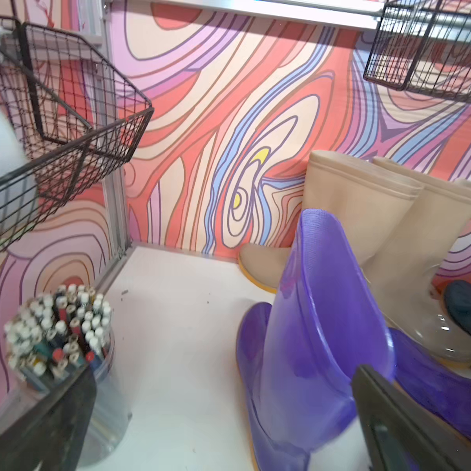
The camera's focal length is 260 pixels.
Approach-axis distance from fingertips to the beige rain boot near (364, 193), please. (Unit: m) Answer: Approximately 0.303m.
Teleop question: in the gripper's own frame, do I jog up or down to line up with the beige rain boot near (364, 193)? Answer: Down.
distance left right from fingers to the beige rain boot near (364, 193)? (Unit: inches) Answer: Right 8.1in.
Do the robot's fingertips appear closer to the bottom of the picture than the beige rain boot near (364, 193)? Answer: Yes.
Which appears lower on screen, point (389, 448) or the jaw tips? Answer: Point (389, 448).
